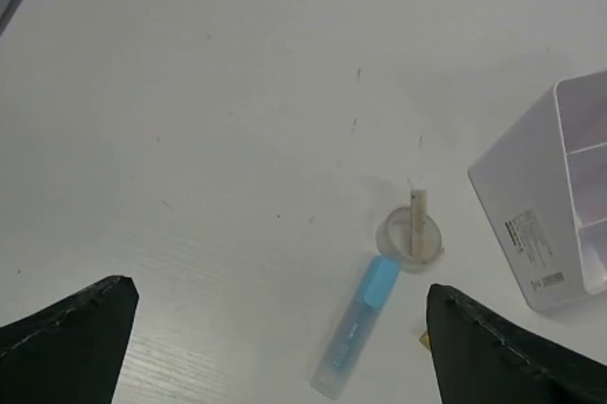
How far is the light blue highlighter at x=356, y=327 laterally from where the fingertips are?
Right by 4.8 cm.

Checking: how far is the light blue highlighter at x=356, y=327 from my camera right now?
41.0 cm.

